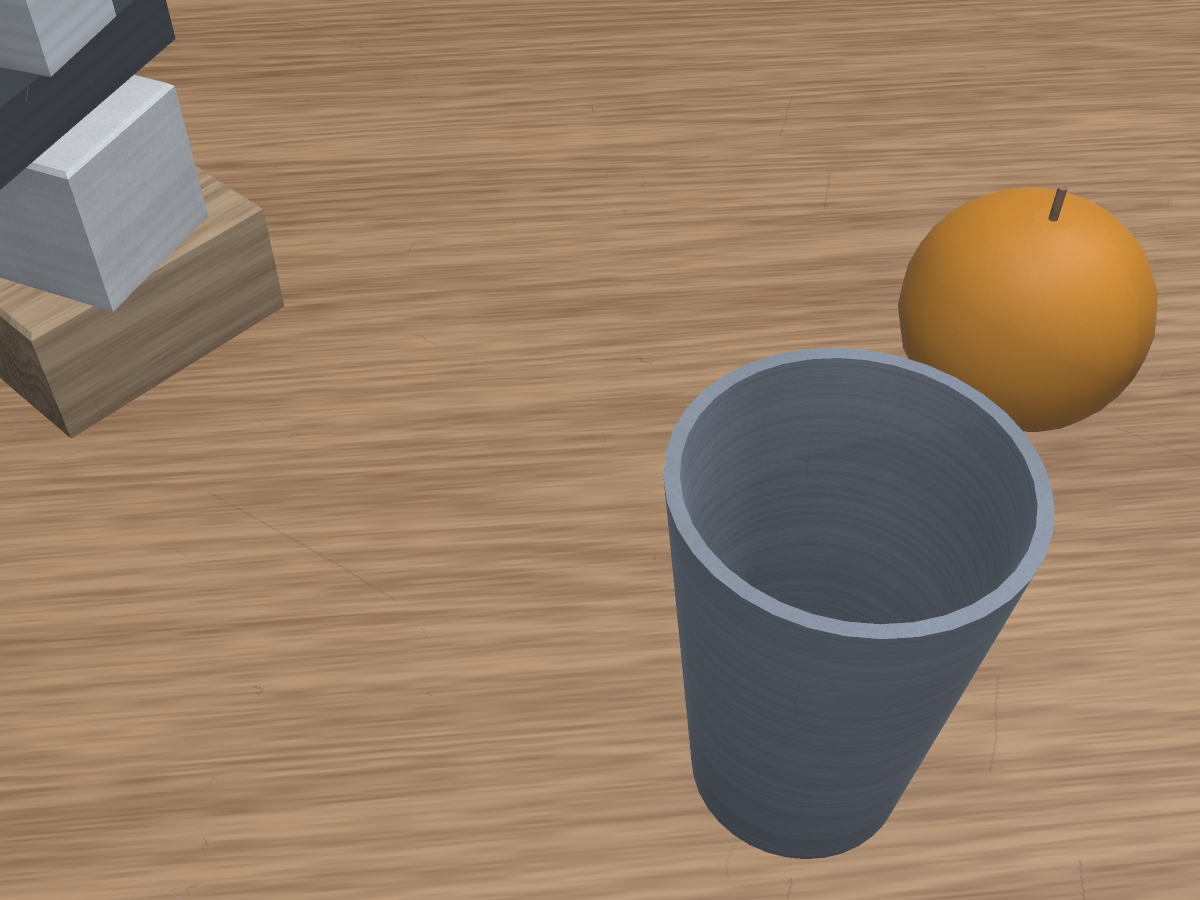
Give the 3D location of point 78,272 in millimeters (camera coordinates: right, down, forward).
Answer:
(-139, -47, 360)

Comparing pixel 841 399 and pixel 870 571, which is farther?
pixel 870 571

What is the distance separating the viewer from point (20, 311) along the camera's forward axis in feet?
1.21

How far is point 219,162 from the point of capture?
19.12 inches

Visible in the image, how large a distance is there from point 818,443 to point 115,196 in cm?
19.7

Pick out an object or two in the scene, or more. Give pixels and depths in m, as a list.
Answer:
- cup [848, 539]: 0.301 m

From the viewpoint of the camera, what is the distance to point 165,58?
0.53m

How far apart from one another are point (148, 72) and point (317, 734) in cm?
31.3

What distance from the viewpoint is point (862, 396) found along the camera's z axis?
0.904 ft

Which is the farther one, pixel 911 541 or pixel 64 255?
pixel 64 255

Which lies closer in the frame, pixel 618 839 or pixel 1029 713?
pixel 618 839

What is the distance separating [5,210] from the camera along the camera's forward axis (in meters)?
0.35

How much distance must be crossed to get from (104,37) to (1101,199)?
1.078 feet

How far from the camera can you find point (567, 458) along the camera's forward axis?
0.39m

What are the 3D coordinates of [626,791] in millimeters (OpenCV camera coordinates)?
(6, 80, 316)

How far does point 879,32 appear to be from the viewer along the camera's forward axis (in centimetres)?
54.9

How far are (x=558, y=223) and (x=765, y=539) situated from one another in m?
0.20

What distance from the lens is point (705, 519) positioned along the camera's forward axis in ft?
0.92
